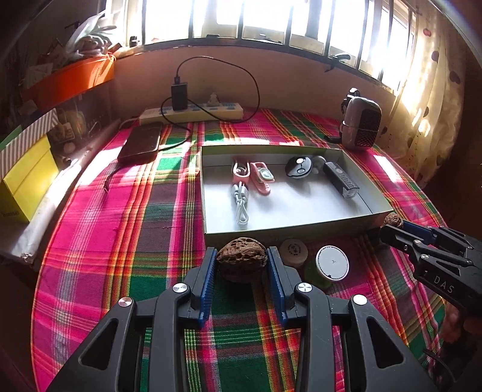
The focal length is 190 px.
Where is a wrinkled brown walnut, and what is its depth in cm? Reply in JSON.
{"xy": [241, 260], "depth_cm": 10.2}
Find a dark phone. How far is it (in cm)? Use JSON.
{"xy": [141, 146], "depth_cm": 28.1}
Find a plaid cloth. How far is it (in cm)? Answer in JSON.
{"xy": [133, 240], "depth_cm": 17.1}
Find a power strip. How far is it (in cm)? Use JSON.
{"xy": [226, 110], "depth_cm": 39.7}
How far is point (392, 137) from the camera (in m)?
0.572
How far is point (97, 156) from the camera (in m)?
0.278
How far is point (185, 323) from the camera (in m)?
0.065
